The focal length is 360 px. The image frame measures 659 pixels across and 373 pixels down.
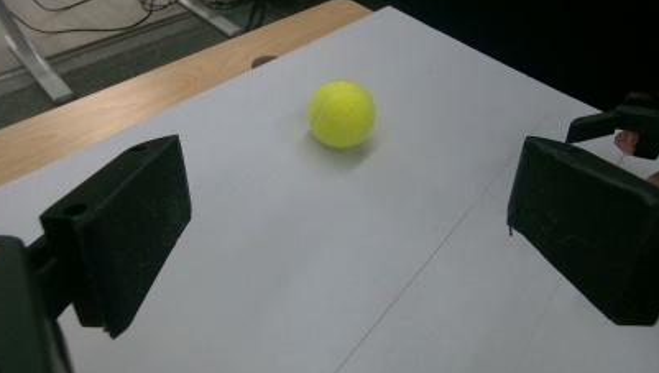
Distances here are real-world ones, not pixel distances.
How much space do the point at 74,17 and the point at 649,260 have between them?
2.229 metres

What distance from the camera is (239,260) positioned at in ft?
0.916

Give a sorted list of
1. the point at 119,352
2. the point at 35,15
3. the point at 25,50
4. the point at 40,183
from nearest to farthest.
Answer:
the point at 119,352 < the point at 40,183 < the point at 25,50 < the point at 35,15

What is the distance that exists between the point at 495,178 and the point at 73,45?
1.858m

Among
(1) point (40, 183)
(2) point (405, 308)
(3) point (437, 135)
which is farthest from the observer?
(3) point (437, 135)

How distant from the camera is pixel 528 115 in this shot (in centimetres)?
44.7

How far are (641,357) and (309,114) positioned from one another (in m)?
0.333

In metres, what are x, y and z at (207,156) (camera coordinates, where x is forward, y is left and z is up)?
(0.342, 0.117, 0.029)

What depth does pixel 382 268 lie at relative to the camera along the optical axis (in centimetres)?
29.2

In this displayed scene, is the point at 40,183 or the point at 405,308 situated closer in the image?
the point at 405,308

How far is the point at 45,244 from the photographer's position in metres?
0.062

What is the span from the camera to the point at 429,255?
305 mm

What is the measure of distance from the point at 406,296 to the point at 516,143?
0.807ft

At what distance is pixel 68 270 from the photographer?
62 millimetres

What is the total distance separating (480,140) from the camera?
407 millimetres

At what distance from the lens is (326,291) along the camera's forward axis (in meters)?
0.273

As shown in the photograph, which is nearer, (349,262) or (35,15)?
(349,262)

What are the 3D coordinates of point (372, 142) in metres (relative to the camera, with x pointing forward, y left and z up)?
(0.384, -0.046, 0.048)

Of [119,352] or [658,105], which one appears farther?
[658,105]

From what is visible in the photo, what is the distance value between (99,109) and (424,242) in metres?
0.375

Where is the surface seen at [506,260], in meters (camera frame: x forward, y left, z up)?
(0.311, -0.155, -0.064)

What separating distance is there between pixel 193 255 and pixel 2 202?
0.535ft

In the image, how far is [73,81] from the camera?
1.397m
